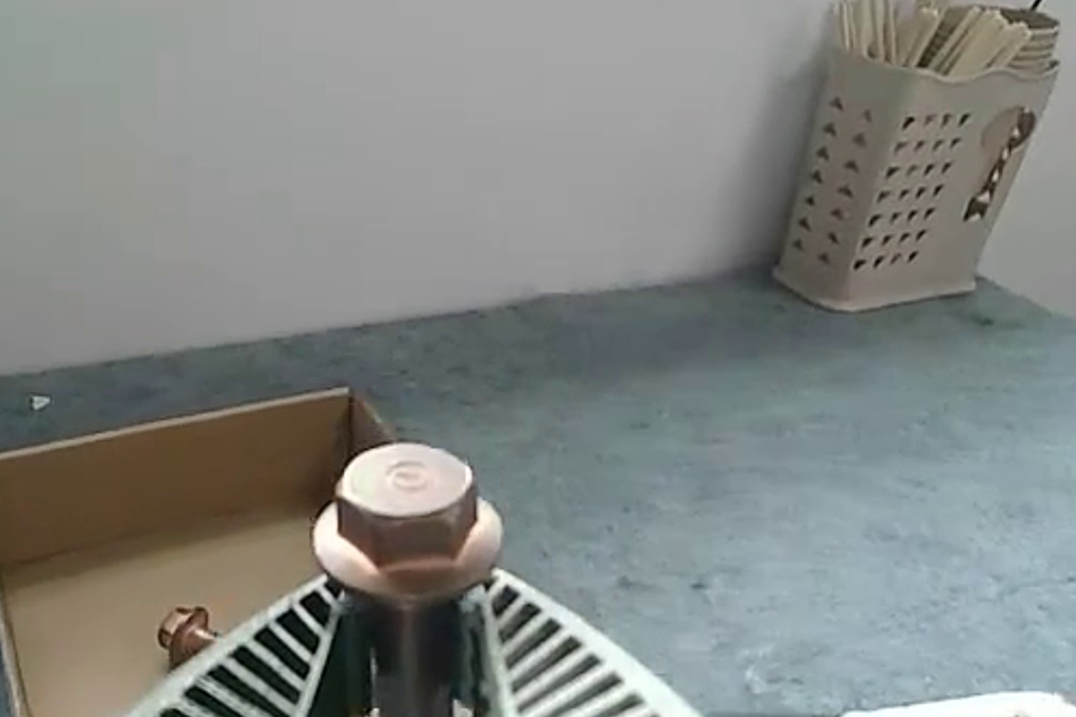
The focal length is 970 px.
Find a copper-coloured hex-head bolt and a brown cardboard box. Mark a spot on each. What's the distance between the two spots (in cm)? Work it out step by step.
Copper-coloured hex-head bolt: pixel (182, 631), depth: about 33.5 cm
Brown cardboard box: pixel (111, 529), depth: about 39.1 cm
Difference in the image plane: about 5.2 cm
Depth difference = 39.1 - 33.5 = 5.6 cm
Straight-line distance = sqrt(difference in the image plane^2 + depth difference^2) = sqrt(5.2^2 + 5.6^2) = 7.6 cm
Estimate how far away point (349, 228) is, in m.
0.537
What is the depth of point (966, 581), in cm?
42.4
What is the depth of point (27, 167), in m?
0.449
